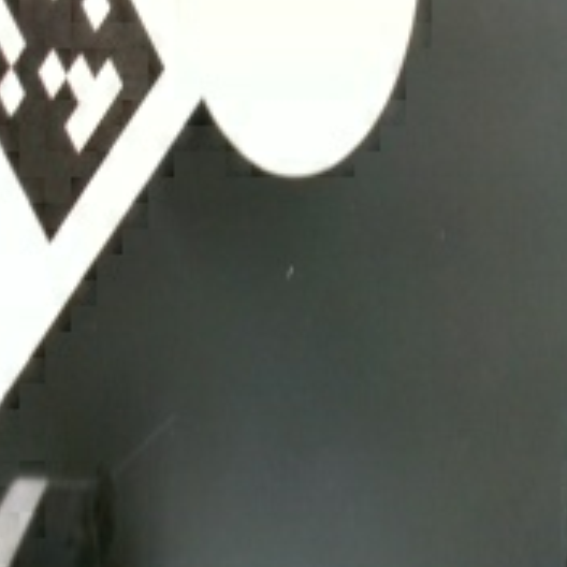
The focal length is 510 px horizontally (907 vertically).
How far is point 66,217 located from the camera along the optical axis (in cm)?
16.6

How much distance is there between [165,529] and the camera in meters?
0.175

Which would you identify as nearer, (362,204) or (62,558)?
(62,558)

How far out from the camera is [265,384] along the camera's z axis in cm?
16.9

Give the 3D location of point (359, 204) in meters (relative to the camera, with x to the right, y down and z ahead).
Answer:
(0.024, -0.014, 0.162)

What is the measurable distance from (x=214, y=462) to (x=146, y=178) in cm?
5.7

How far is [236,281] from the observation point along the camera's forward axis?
0.166 metres

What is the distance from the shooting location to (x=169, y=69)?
16.0 centimetres

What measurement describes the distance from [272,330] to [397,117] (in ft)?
0.184

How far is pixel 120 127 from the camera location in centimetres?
16.2

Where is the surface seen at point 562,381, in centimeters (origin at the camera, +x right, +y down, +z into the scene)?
(9.2, 1.8, 16.6)

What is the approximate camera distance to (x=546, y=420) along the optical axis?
167mm

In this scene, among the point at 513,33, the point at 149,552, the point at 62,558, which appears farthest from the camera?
the point at 149,552

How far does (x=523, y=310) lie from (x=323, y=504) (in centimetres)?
7.5

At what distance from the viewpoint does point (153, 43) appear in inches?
6.28

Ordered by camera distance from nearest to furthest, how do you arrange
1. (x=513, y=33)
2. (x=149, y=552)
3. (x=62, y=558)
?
1. (x=62, y=558)
2. (x=513, y=33)
3. (x=149, y=552)

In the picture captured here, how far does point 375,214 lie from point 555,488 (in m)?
0.081

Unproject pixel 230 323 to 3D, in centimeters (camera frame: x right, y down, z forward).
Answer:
(-1.7, 0.7, 16.8)

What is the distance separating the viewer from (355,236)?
0.163 m

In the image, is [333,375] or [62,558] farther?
[333,375]

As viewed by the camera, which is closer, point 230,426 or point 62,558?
point 62,558

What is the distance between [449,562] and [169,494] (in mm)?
96
